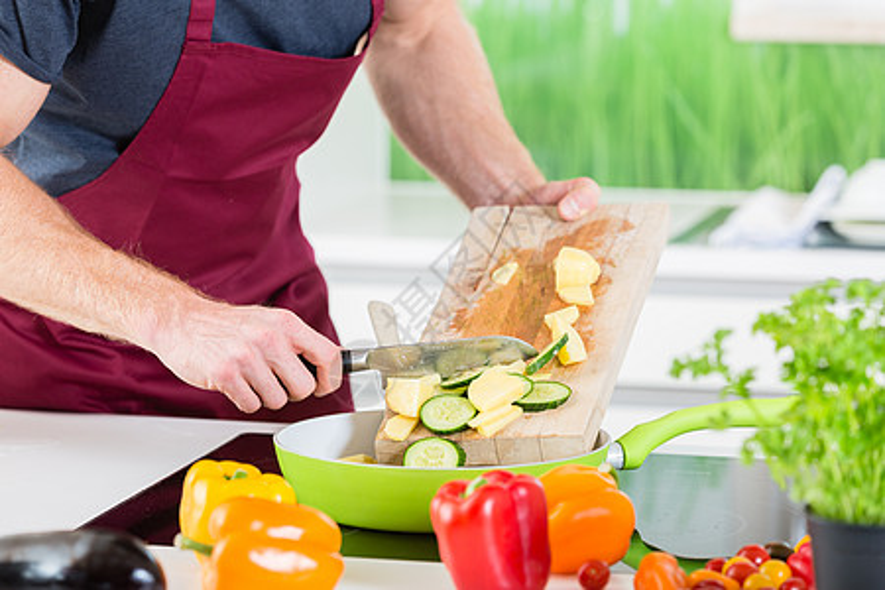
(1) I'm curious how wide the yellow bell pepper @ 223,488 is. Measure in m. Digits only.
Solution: 0.08
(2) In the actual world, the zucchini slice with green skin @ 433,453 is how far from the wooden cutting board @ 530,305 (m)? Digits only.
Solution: 0.35
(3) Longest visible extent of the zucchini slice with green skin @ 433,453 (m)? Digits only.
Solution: 0.05
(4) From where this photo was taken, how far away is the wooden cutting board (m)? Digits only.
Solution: 1.96
